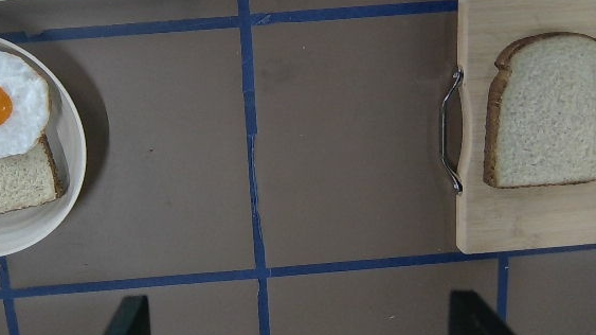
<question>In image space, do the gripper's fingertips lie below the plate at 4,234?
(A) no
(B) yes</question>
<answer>(B) yes</answer>
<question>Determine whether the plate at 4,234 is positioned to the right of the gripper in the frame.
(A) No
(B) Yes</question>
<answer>(A) No</answer>
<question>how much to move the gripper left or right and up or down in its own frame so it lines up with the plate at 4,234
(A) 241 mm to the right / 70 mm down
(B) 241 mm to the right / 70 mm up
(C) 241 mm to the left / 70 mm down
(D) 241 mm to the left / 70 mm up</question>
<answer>(C) 241 mm to the left / 70 mm down</answer>
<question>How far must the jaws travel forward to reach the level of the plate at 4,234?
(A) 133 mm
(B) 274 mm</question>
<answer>(B) 274 mm</answer>
